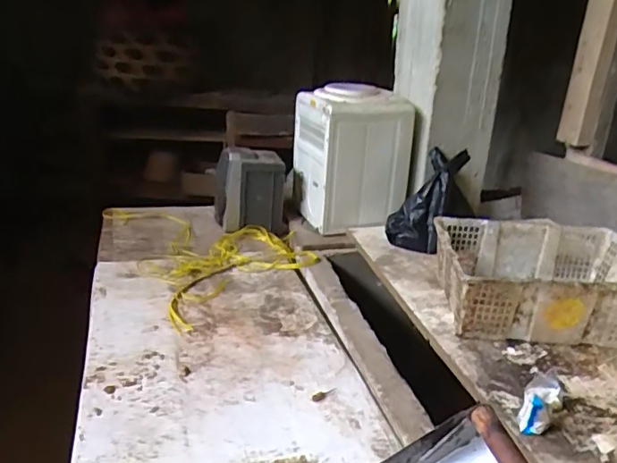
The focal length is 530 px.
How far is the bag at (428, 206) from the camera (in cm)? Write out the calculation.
Endpoints: (466, 150), (404, 249)
Actual size ≈ 36.0 cm
Size in the image = sqrt((466 - 404)^2 + (249 - 150)^2) = 117 px
Depth = focal length * actual size / size in the image = 530 * 36.0 / 117 = 163.1 cm
